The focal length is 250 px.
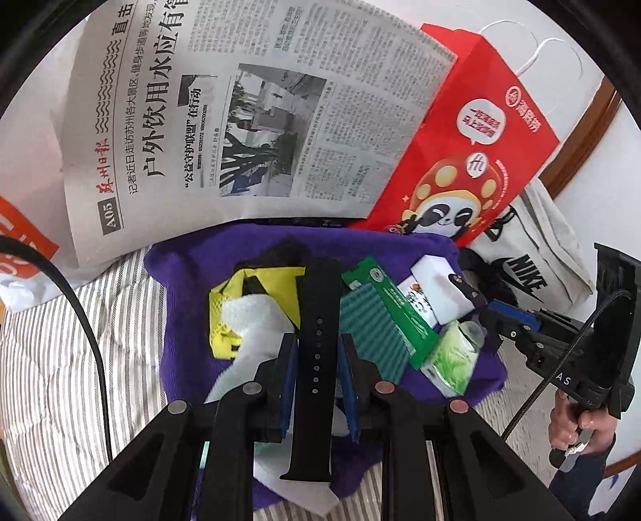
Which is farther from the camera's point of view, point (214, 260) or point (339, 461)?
point (214, 260)

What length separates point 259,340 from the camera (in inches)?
5.90

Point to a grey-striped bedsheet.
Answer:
(60, 361)

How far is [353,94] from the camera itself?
0.461 feet

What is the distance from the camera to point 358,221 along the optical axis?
0.858 feet

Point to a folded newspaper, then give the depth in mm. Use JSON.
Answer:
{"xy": [248, 112], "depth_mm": 134}

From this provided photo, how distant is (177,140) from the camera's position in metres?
0.124

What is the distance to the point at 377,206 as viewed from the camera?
24.9 centimetres

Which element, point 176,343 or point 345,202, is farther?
point 345,202

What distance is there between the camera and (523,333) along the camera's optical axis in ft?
0.469

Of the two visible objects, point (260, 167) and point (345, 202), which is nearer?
point (260, 167)

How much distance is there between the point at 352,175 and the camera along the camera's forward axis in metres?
0.202

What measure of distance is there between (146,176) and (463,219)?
1.155 feet

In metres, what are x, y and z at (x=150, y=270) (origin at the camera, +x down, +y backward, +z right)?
(-0.007, -0.174, -0.140)

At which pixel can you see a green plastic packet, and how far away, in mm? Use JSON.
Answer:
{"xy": [400, 310], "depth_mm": 250}

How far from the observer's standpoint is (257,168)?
0.556 feet

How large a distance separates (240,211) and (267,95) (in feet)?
0.313

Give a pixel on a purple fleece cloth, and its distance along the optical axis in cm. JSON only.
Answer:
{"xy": [188, 361], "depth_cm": 14.5}

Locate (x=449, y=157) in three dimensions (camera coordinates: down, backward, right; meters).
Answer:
(-0.123, -0.203, 0.135)

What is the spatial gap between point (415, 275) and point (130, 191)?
0.295m

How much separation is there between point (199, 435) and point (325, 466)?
6.4 centimetres
